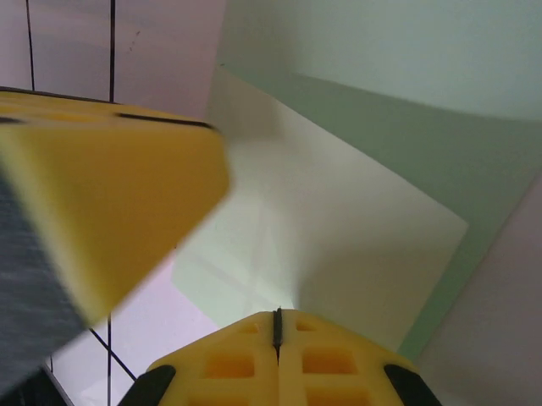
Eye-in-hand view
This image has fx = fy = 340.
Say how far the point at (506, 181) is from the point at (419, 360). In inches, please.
1.9 in

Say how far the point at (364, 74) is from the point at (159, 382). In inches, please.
3.1 in

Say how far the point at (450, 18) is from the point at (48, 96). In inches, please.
4.0 in

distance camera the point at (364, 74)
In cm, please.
8.2 cm

